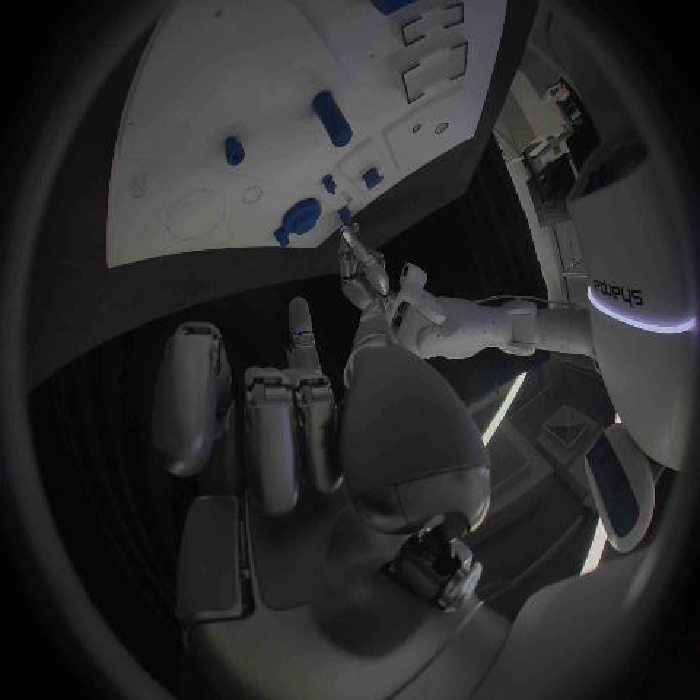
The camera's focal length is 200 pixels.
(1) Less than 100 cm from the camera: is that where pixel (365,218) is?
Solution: Yes.
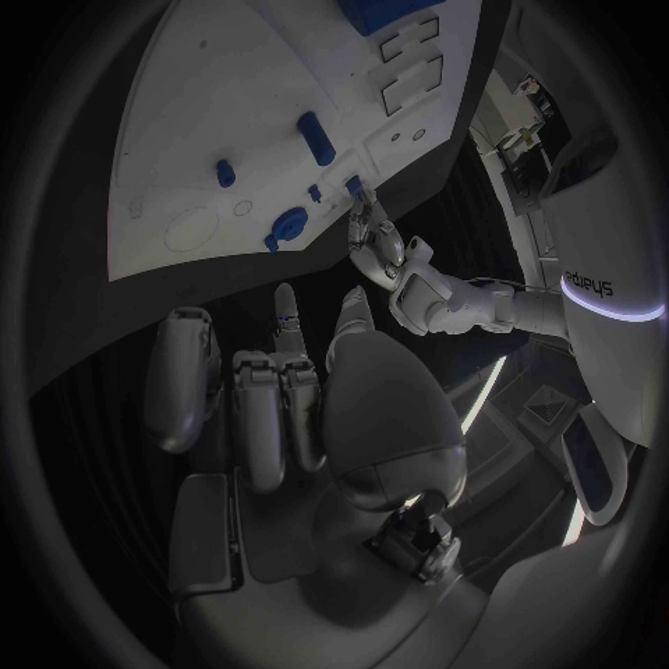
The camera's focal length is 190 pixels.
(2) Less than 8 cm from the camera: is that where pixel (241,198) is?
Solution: No.
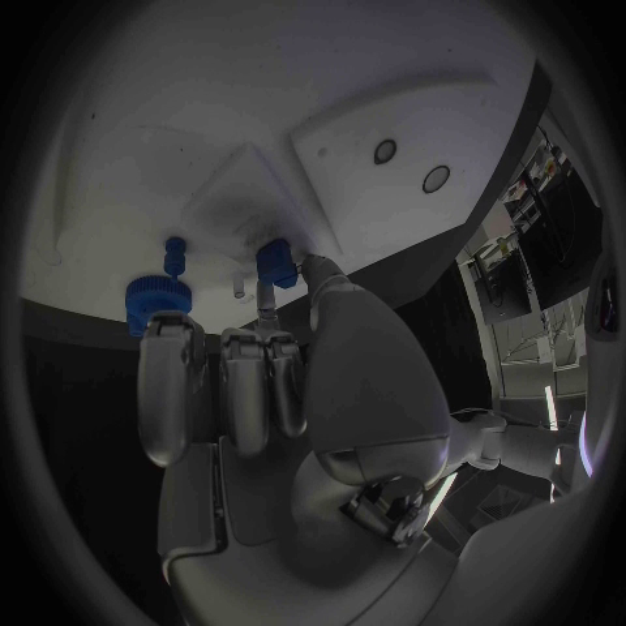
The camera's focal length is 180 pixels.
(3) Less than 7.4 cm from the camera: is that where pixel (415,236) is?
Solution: No.
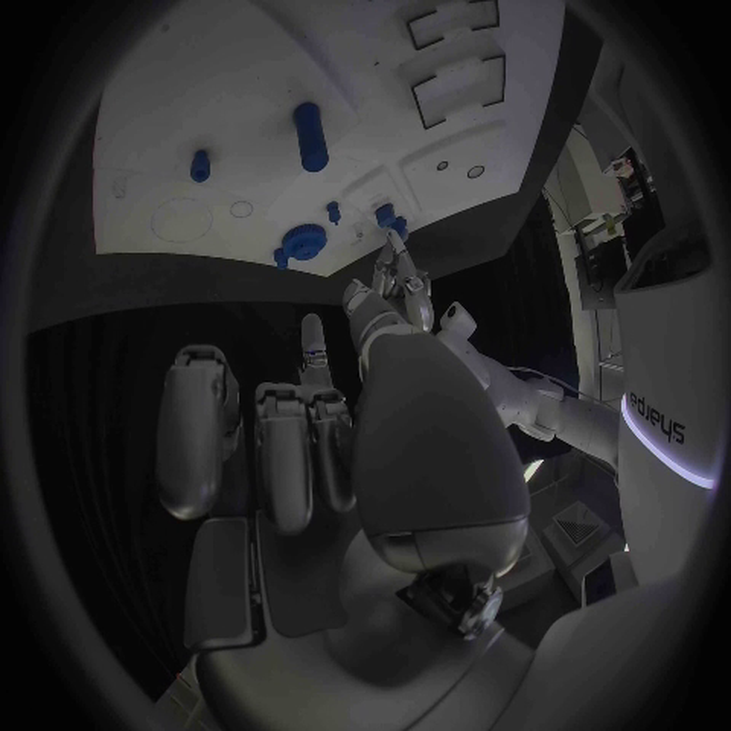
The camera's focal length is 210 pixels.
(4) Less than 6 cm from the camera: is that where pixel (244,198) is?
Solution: No.
